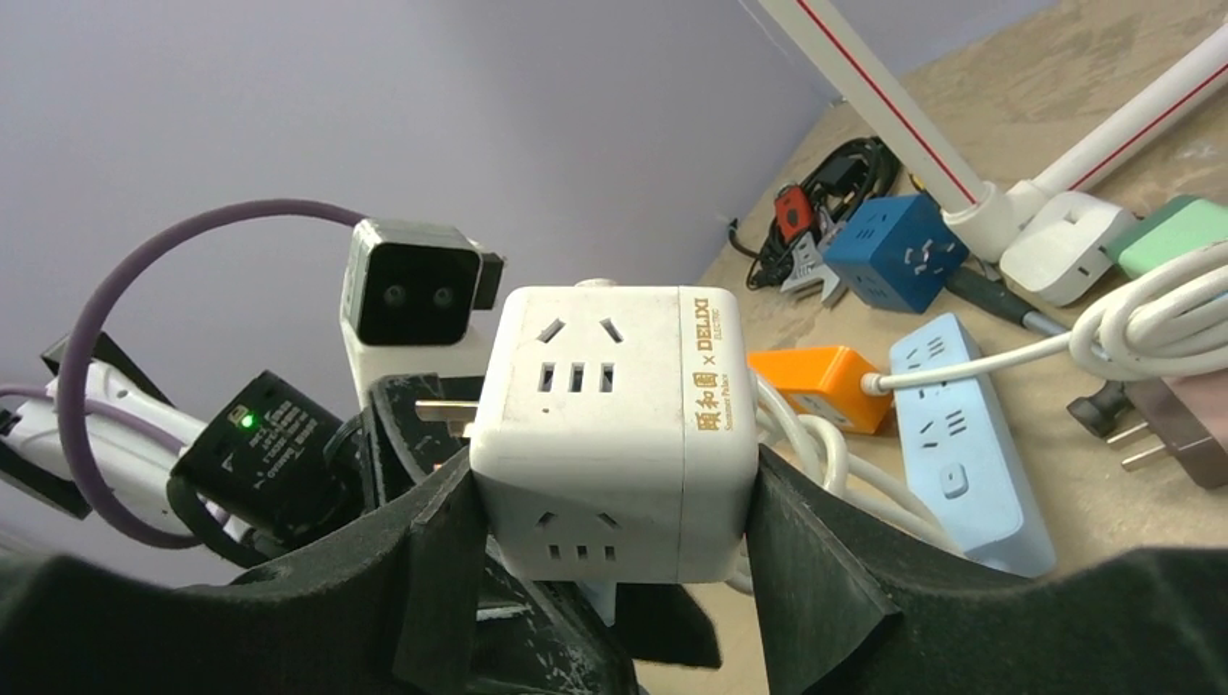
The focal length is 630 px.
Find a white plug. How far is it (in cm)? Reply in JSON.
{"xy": [1054, 259], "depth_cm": 32.8}
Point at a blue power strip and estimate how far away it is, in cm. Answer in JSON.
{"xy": [960, 456], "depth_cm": 29.1}
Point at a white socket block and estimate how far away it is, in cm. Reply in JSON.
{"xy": [611, 437], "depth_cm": 12.2}
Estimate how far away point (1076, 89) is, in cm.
44.9
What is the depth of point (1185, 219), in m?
0.278
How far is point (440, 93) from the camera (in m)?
0.735
